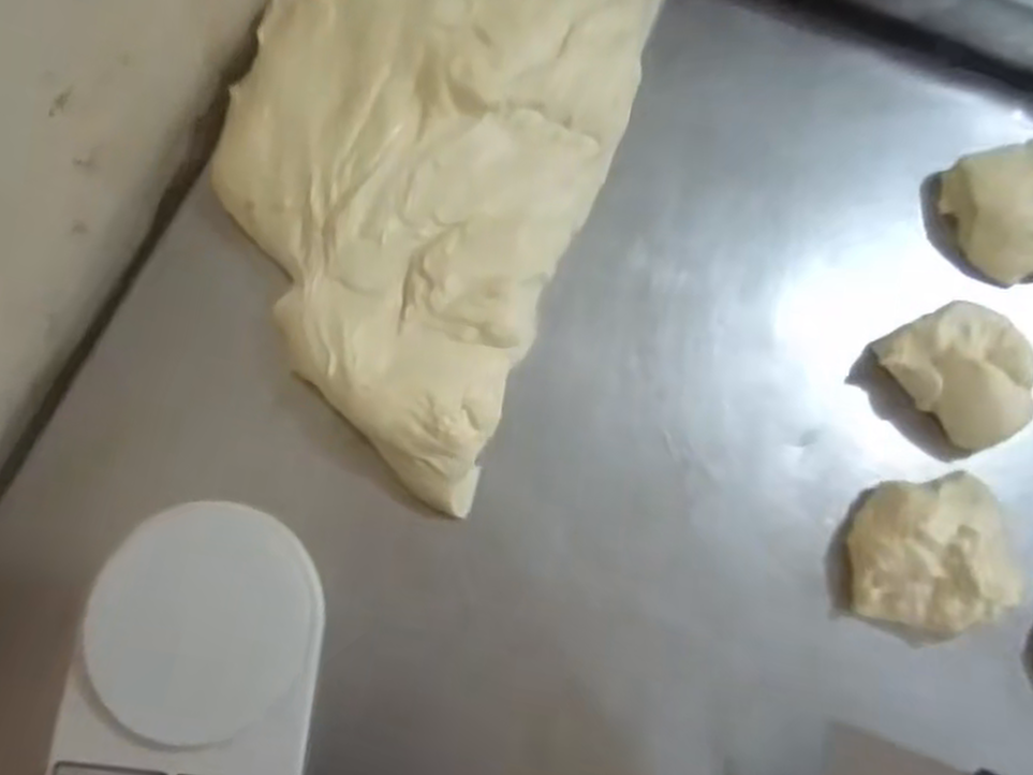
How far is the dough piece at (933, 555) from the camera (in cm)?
56.1
